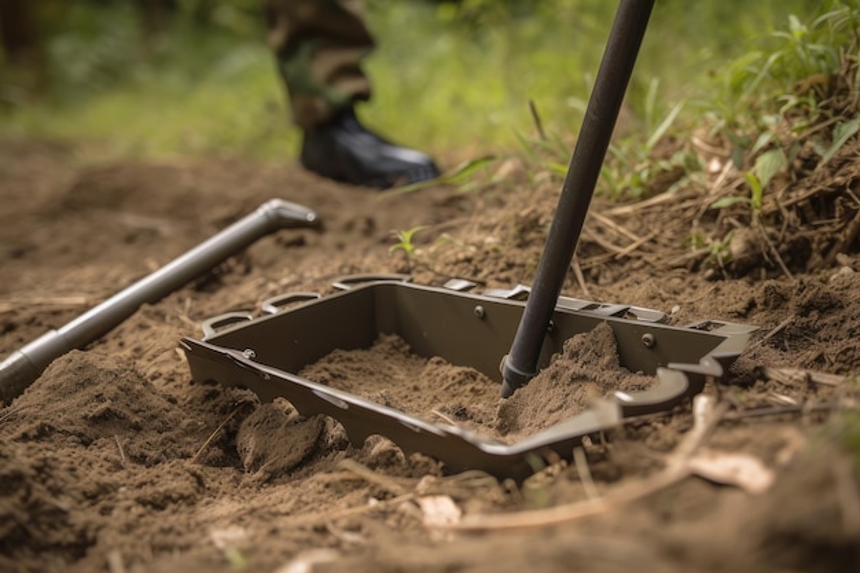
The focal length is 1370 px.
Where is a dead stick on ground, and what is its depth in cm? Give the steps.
Position in the image: (618, 493)
Endpoints: (451, 529), (726, 408)
Apparent size = √((726 − 451)² + (529 − 408)²) = 300 px
Physical size ≈ 21.5 cm
Depth = focal length × physical size / apparent size = 1370 × 21.5 / 300 = 98.2 cm
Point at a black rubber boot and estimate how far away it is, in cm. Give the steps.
Position in the image: (361, 155)
Endpoints: (304, 142), (438, 175)
Apparent size = √((438 − 304)² + (175 − 142)²) = 138 px
Physical size ≈ 22.0 cm
Depth = focal length × physical size / apparent size = 1370 × 22.0 / 138 = 218.4 cm
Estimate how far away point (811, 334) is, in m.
1.276
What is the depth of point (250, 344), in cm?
134.4
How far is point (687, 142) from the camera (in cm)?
165.5
